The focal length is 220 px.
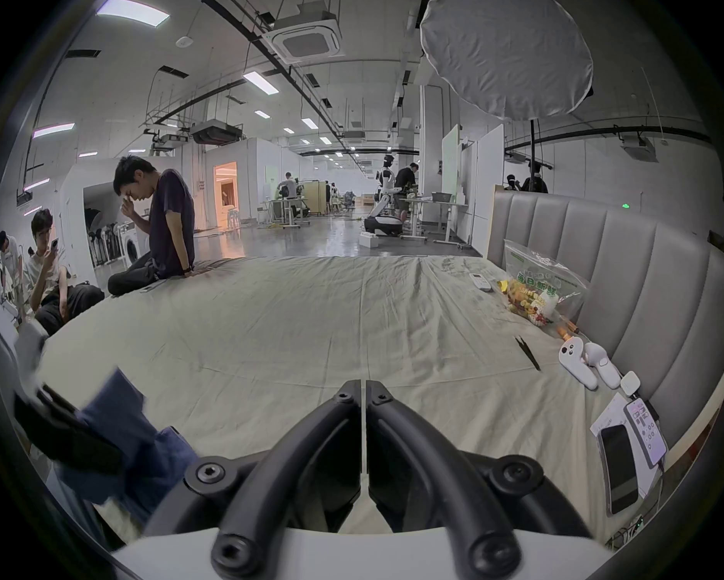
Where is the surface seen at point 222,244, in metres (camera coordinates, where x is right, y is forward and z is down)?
(-3.038, 4.093, -0.987)

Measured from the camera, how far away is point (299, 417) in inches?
10.64

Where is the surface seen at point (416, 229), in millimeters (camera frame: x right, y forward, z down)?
(1066, 4063, -1184)

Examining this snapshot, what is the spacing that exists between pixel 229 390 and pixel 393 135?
7632 mm

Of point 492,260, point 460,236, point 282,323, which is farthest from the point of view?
point 460,236

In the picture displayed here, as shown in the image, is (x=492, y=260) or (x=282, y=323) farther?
(x=492, y=260)

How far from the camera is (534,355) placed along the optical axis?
355 millimetres

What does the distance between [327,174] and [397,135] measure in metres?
2.587

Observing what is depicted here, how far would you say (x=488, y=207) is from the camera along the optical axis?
242.1 cm

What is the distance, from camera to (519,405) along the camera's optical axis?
10.20 inches

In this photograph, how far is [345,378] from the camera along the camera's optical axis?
345mm

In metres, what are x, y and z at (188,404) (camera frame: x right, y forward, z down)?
(-0.286, 0.254, 0.188)

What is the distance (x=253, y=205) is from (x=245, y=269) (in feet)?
21.127

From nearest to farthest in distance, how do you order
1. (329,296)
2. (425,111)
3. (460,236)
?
(329,296) < (460,236) < (425,111)

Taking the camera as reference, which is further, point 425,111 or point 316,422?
point 425,111

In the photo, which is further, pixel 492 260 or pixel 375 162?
pixel 375 162

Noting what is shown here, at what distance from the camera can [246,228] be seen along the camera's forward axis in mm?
5701

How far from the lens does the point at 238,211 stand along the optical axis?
5949 mm

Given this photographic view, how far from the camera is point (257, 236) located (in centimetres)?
455.4

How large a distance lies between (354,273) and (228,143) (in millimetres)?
7729

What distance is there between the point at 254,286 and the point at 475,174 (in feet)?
11.171

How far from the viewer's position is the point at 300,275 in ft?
2.591

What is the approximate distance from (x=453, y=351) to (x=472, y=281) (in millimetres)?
411
